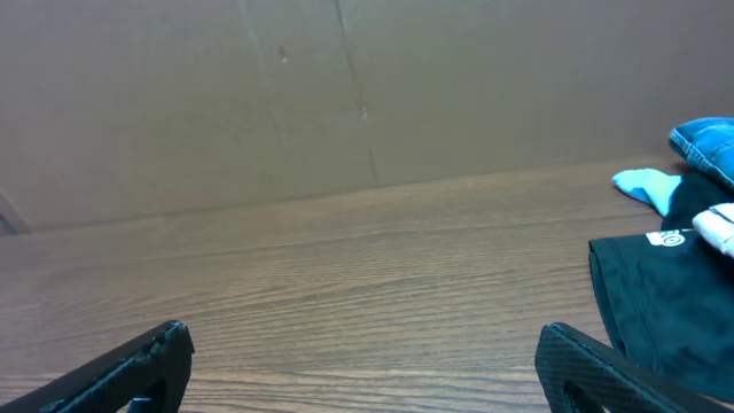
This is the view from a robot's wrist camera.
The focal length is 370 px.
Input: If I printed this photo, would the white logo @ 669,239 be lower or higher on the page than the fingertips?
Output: higher
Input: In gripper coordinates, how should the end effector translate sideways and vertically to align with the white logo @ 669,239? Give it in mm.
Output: 282 mm right, 99 mm down
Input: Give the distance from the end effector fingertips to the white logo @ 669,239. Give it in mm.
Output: 376 mm
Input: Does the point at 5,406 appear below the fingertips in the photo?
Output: yes
